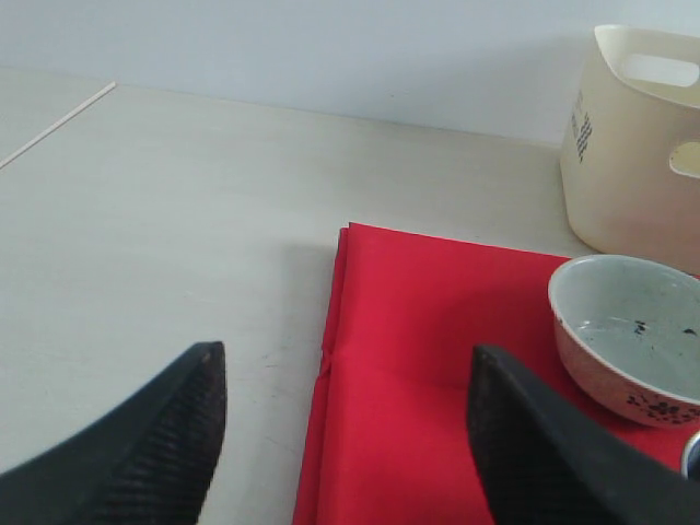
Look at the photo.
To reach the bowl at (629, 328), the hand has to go right.
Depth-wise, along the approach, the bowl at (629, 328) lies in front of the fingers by 9 inches.
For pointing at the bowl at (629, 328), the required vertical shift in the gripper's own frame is down.
